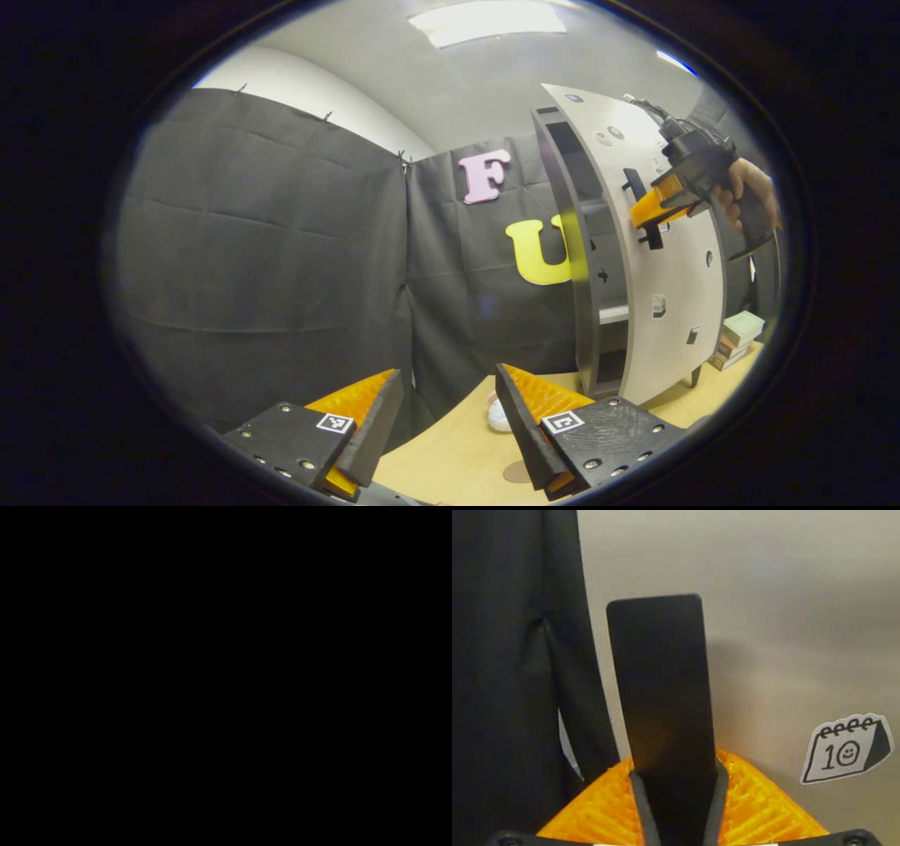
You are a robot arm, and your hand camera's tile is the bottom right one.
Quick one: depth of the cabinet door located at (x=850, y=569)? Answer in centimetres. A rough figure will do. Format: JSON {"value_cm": 11}
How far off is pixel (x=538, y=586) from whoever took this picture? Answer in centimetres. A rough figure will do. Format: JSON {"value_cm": 47}
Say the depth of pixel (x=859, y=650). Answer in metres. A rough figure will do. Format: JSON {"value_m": 0.12}
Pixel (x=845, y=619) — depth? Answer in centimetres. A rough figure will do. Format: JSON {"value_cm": 12}
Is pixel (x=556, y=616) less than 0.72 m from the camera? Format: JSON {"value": true}
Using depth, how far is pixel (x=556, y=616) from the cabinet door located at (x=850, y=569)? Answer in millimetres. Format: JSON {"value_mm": 442}
